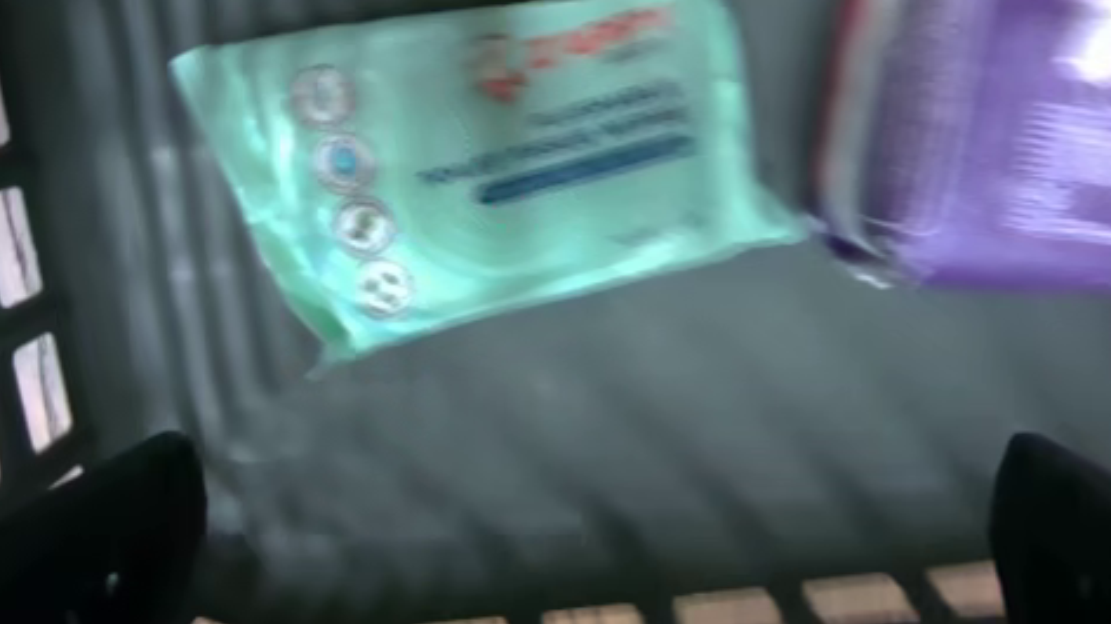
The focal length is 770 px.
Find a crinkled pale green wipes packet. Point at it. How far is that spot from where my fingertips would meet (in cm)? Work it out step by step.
Where the fingertips would meet: at (577, 478), depth ≈ 9.5 cm
Crinkled pale green wipes packet: at (483, 158), depth ≈ 17.4 cm
Forward = object depth - fingertip depth = 17.4 - 9.5 = 7.9 cm
Right of the fingertips ≈ -2.2 cm
Down from the fingertips ≈ -4.5 cm
Straight-line distance = √(forward² + right² + down²) = √(7.9² + (-2.2)² + (-4.5)²) = 9.4 cm
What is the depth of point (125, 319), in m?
0.20
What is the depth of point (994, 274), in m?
0.16
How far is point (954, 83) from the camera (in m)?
0.15
